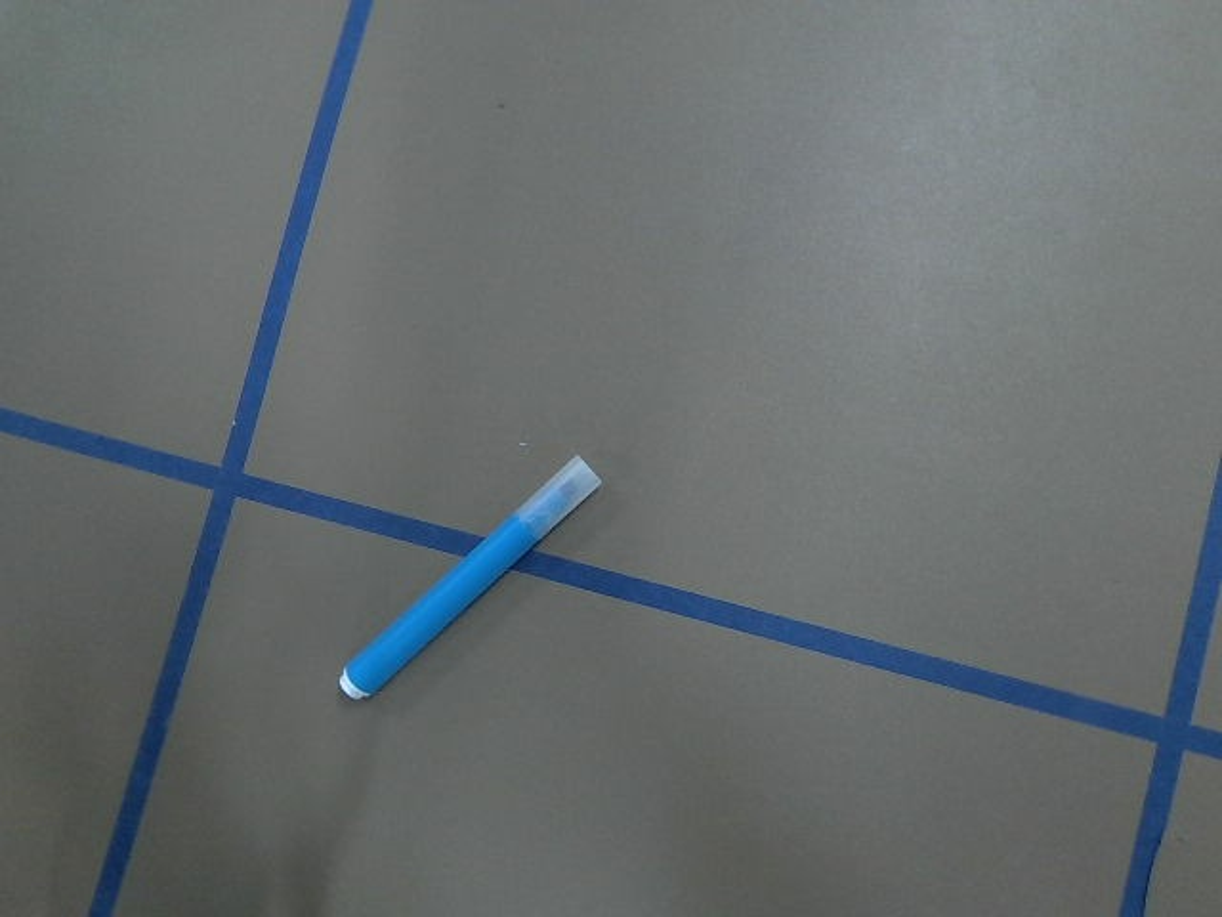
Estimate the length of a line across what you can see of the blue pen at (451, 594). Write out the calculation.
Physical size ≈ 13.1 cm
Edge pixels: (346, 692), (589, 467)
Size in pixels = √((589 - 346)² + (692 - 467)²) = 331 px
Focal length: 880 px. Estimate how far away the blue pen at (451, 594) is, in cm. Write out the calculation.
Depth = focal length × physical size / size in pixels = 880 × 13.1 / 331 = 34.8 cm
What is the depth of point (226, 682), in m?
0.367
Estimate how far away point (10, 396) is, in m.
0.385
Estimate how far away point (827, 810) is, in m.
0.345
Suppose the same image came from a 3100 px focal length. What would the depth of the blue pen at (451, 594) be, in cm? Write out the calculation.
Depth = focal length × physical size / size in pixels = 3100 × 13.1 / 331 = 122.7 cm
